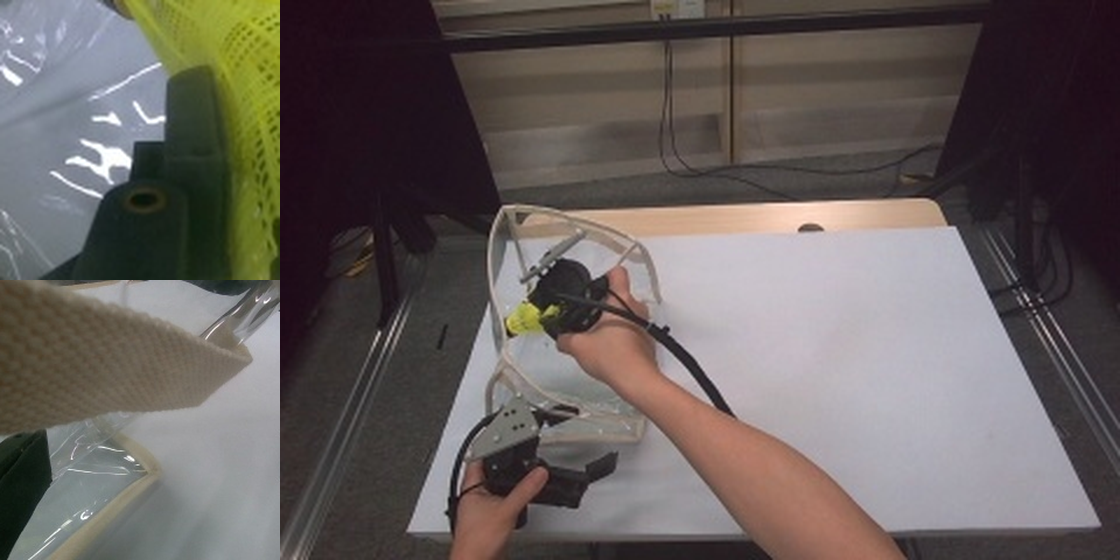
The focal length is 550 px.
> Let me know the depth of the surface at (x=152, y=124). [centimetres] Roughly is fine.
27 centimetres
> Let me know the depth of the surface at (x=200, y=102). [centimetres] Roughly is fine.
9 centimetres
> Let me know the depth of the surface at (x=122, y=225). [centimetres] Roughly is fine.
7 centimetres
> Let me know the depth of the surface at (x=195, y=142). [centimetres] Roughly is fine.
8 centimetres
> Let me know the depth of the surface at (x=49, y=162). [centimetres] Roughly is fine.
27 centimetres
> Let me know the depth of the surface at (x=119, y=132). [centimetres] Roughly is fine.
27 centimetres
